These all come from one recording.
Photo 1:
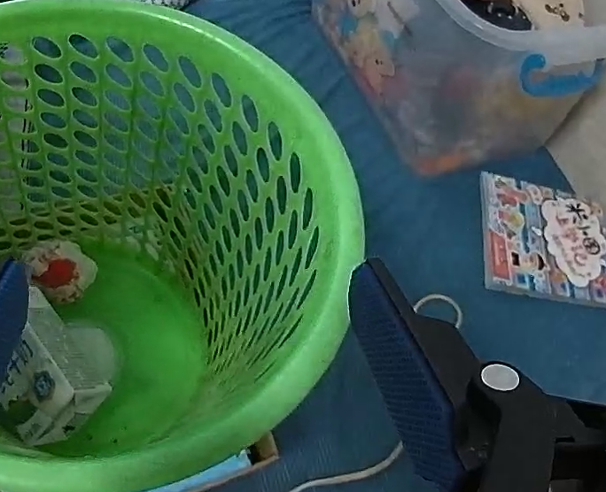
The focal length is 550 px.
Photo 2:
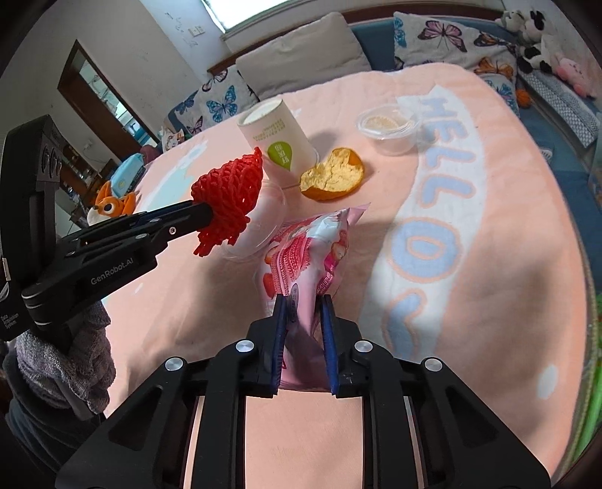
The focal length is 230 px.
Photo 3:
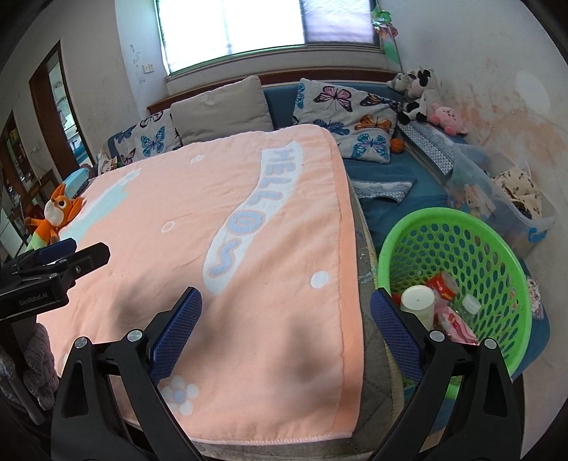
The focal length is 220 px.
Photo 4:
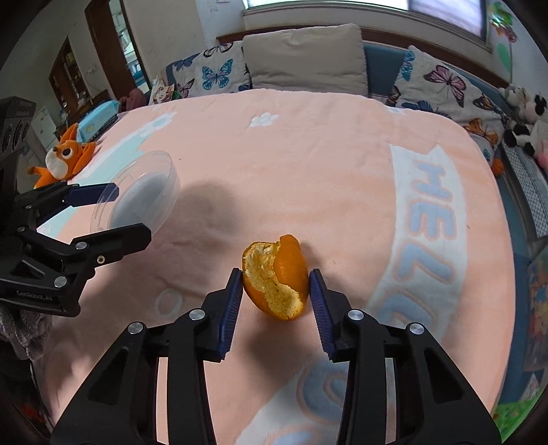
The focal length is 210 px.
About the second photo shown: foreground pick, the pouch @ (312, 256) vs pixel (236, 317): The pouch @ (312, 256)
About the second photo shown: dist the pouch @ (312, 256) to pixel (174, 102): 187.6 cm
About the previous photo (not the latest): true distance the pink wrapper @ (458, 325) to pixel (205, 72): 224.7 cm
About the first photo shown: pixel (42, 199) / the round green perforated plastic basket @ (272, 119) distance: 19.9 cm
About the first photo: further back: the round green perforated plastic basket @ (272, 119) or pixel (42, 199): Pixel (42, 199)
